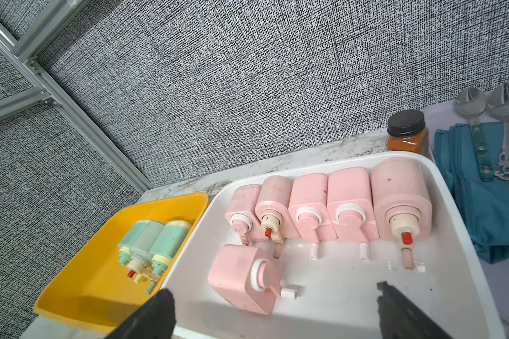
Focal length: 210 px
the move, not forward, that aims the claw at the white storage box near 319,334? [meters]
0.050 to the right, then 0.166 down
tcp to the white storage box near 319,334 along the approach axis, how far
[meters]
0.081
